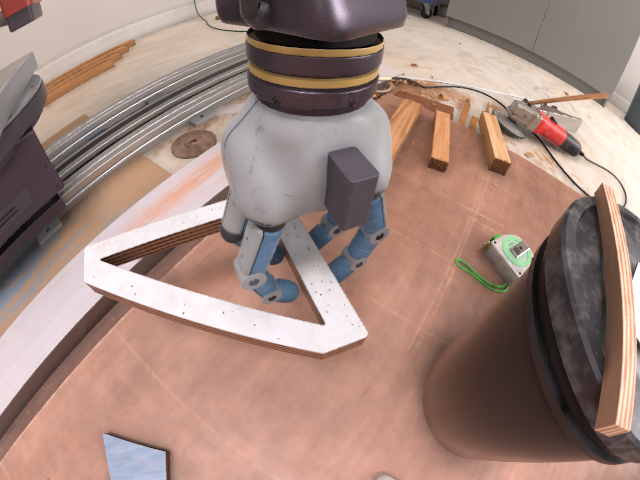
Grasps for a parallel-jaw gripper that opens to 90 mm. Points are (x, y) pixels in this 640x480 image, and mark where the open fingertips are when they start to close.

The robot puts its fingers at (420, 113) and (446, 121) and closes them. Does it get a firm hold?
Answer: No

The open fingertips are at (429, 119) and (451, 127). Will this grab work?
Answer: No

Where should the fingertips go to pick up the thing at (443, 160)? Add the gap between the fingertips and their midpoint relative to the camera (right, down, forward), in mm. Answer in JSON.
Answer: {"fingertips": [[426, 136], [451, 144]], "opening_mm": 56, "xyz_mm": [254, -212, 596]}

